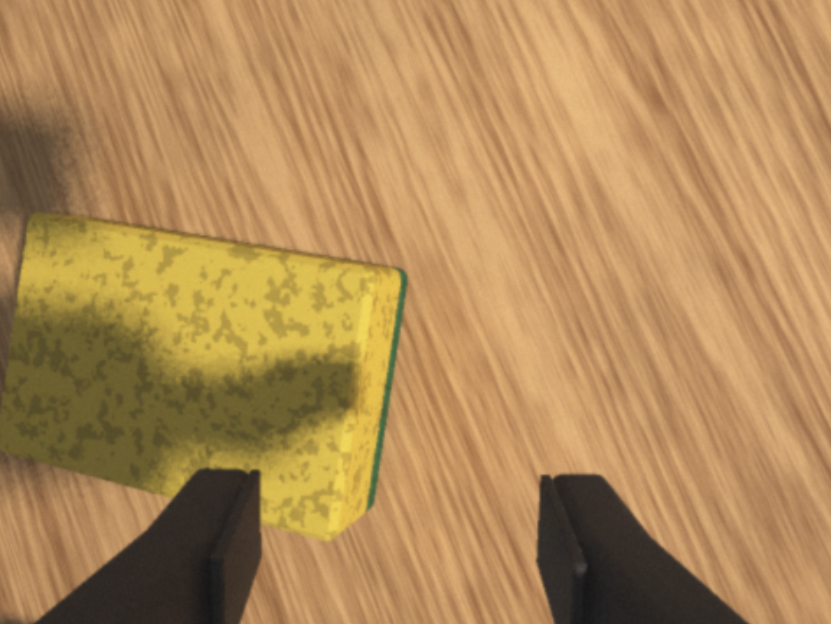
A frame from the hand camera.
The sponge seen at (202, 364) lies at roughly 0.228 meters from the camera.
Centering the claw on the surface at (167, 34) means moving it 0.078 meters left and 0.087 meters up.
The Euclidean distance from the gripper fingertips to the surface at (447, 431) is 0.117 meters.
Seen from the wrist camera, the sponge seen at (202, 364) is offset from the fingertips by 0.056 meters left.
